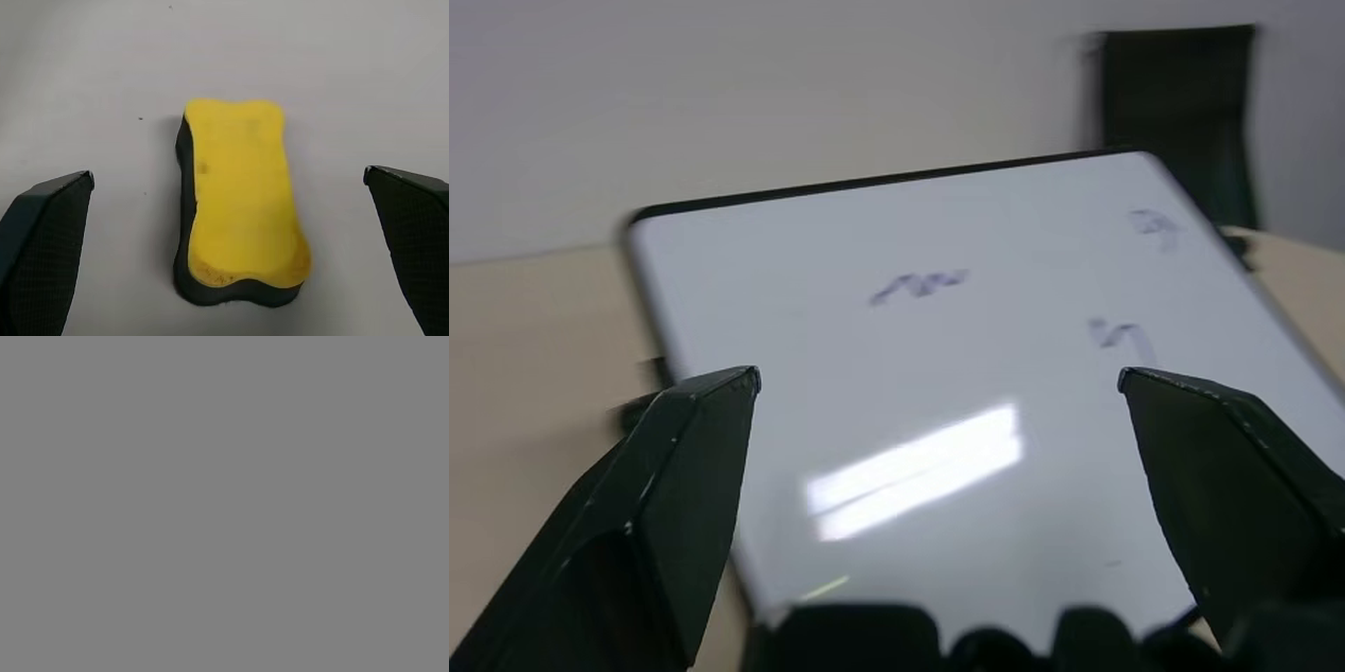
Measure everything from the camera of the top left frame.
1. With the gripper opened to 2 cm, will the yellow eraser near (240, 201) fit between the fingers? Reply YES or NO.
NO.
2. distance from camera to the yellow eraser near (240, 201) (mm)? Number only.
118
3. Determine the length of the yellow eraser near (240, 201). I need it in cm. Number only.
6.3
